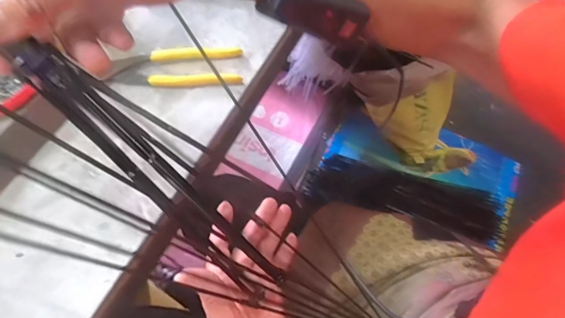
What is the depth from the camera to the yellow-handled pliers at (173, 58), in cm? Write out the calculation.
Opposite edges: (104, 80), (240, 75)
Physical size parallel to the image plane ≈ 16.1 cm
Size in the image = √((240 - 104)² + (80 - 75)²) = 136 px
Focal length ≈ 380 px
Depth = focal length · physical size / size in the image = 380 · 16.1 / 136 = 45.0 cm
